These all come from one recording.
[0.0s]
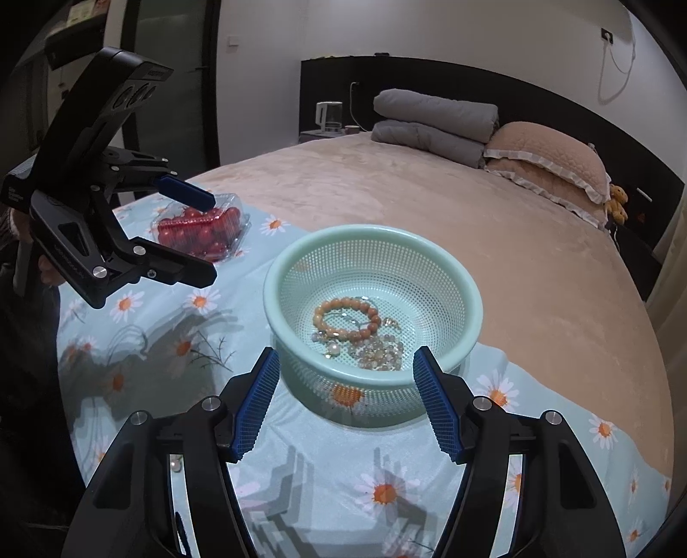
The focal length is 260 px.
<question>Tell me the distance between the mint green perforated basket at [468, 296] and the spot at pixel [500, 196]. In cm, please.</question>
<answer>About 71.8 centimetres</answer>
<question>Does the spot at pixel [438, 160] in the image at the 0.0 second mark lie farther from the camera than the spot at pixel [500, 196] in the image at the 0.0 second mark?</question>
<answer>Yes</answer>
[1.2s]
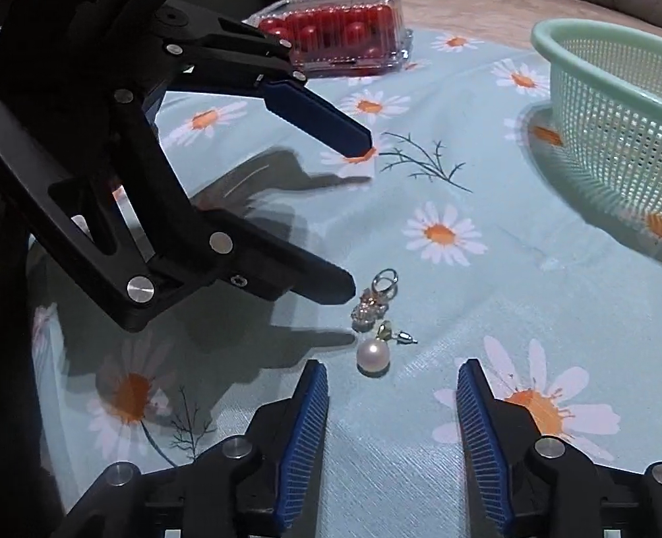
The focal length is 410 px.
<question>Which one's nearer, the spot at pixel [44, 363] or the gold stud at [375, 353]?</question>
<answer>The gold stud at [375, 353]</answer>
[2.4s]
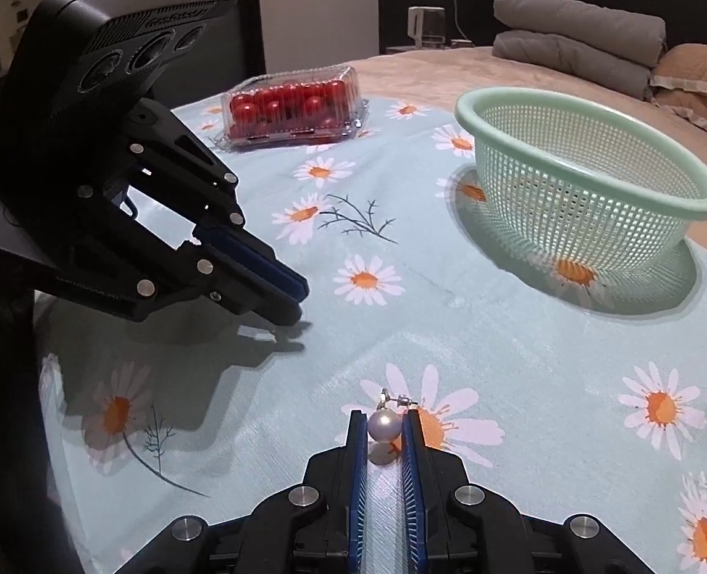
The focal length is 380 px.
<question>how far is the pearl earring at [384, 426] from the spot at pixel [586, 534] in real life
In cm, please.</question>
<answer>About 7.4 centimetres</answer>
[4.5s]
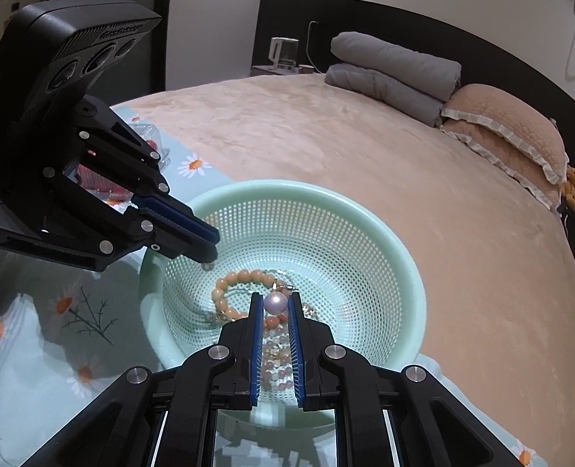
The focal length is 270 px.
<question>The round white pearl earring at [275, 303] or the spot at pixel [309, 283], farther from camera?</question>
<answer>The spot at pixel [309, 283]</answer>
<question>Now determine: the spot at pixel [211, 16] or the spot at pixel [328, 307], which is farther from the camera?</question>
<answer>The spot at pixel [211, 16]</answer>
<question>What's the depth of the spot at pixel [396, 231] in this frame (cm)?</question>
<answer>About 35.4 centimetres</answer>
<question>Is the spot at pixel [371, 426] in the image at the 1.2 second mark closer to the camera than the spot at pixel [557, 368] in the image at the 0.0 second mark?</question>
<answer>Yes</answer>
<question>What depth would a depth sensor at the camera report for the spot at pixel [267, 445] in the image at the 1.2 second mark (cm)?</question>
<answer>About 8.4 centimetres</answer>
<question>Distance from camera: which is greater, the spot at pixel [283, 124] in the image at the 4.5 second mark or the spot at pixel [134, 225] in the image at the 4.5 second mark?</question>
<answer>The spot at pixel [283, 124] in the image at the 4.5 second mark</answer>
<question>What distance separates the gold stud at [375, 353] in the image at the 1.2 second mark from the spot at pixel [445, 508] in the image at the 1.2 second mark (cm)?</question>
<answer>About 6.0 centimetres</answer>
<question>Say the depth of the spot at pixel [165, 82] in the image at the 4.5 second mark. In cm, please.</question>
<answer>About 153.6 centimetres</answer>
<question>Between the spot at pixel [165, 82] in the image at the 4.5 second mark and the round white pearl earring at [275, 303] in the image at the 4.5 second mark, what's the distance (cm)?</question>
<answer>About 199.3 centimetres</answer>
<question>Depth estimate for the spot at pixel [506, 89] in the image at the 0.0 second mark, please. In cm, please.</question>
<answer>About 97.3 centimetres</answer>
